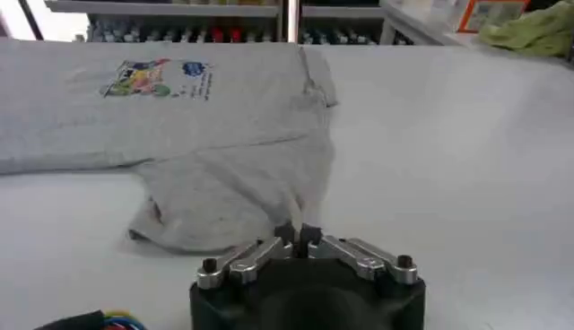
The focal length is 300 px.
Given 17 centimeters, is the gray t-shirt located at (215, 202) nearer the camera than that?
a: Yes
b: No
b
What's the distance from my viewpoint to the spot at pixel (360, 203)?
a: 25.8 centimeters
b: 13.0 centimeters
a
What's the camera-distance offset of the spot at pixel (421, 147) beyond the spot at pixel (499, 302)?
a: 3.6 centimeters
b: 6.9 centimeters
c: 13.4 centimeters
c
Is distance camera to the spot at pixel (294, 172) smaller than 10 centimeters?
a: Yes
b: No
b
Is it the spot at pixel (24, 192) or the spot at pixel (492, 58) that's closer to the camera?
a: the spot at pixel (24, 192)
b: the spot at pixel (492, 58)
a
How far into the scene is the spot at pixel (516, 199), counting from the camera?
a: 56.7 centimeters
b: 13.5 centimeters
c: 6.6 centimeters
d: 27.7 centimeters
d
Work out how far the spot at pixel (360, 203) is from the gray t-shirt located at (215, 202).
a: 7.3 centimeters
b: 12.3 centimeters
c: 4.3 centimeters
b
